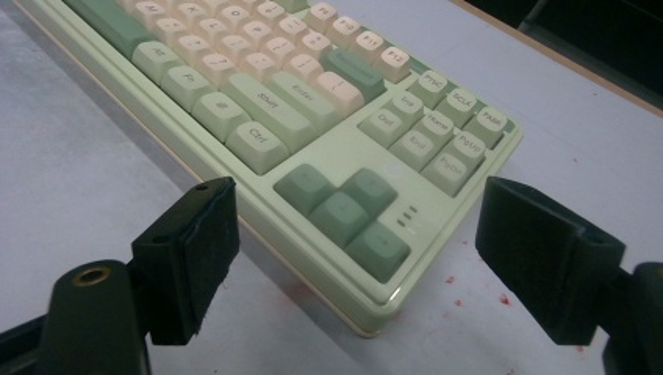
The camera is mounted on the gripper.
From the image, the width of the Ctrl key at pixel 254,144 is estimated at 0.023 metres.
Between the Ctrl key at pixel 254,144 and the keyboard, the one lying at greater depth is the keyboard.
